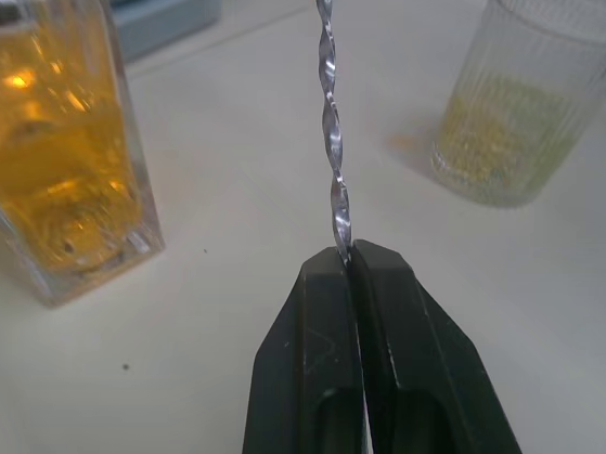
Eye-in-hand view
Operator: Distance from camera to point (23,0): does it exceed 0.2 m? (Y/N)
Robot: N
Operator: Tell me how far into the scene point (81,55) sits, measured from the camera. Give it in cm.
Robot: Looks like 12.2 cm.
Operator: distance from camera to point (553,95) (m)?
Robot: Roughly 0.181 m.
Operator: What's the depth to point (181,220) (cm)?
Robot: The depth is 18.6 cm.
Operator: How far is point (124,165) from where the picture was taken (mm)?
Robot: Around 155 mm.
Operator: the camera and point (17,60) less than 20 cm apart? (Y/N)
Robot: Y
